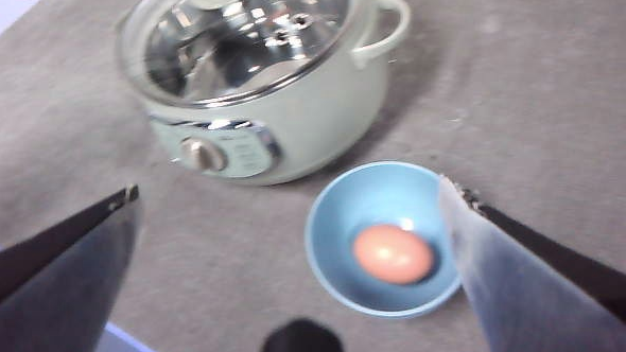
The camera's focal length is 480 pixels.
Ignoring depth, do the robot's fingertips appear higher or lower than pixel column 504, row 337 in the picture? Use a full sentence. In the picture, the robot's fingertips appear higher than pixel column 504, row 337.
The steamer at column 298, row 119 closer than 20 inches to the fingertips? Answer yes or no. yes
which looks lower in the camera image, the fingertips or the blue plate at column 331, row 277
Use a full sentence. The blue plate at column 331, row 277 is lower in the camera image.
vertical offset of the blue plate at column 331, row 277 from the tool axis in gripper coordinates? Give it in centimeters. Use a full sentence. For the arm to point straight at the blue plate at column 331, row 277, its up/down shift in the gripper frame is 17.2 centimeters down.
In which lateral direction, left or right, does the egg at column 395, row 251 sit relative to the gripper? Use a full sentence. Aligning the TCP with the egg at column 395, row 251 requires a shift to the right.
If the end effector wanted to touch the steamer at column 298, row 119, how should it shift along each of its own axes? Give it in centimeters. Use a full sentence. The hand-frame displacement from the fingertips to the steamer at column 298, row 119 is 0.4 centimeters right, 7.8 centimeters down and 24.1 centimeters forward.
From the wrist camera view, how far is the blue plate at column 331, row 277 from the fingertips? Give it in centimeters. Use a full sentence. From the end effector fingertips to the blue plate at column 331, row 277 it is 24.1 centimeters.
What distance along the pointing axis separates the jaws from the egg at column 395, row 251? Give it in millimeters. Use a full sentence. The fingertips would come level with the egg at column 395, row 251 after a forward move of 175 millimeters.
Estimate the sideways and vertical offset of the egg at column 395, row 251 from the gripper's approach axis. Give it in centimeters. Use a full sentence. Aligning the claw with the egg at column 395, row 251 in the gripper's frame takes 7.4 centimeters right and 15.6 centimeters down.
